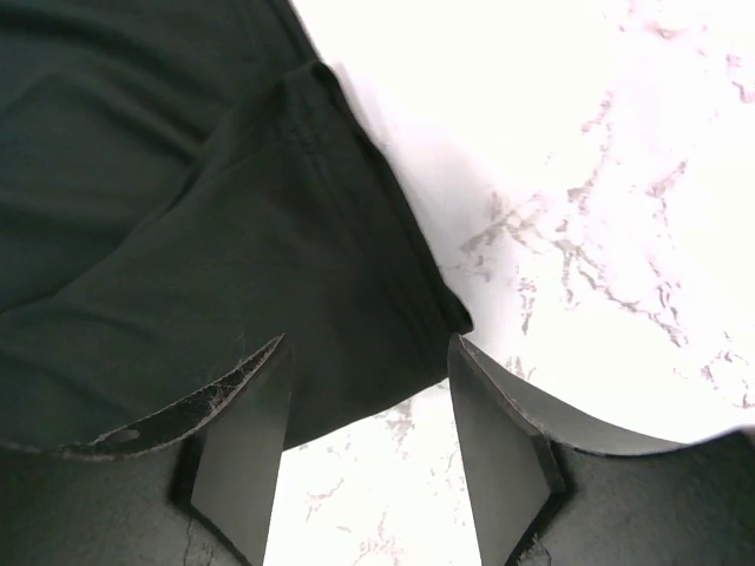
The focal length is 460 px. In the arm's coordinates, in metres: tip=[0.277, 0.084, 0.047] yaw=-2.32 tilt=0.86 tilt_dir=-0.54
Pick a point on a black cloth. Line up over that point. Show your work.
Black cloth: at (203, 206)
Spot straight below the gripper: (389, 335)
Error right in the picture: about -0.079 m
Error up in the picture: about 0.053 m
Picture right, in the arm's axes = (cos(yaw), sin(yaw)) = (cos(-2.32), sin(-2.32)) = (-0.681, -0.732)
Picture up, in the arm's axes = (-sin(yaw), cos(yaw)) = (0.732, -0.681)
Move = error right * picture right + error up * picture up = -0.079 * (-0.681, -0.732) + 0.053 * (0.732, -0.681) = (0.093, 0.022) m
New position = tip + move = (0.277, 0.084) + (0.093, 0.022) = (0.370, 0.106) m
Length of the move = sqrt(0.093^2 + 0.022^2) = 0.096 m
Lined up already (within 0.02 m)? 0.096 >= 0.02, so no
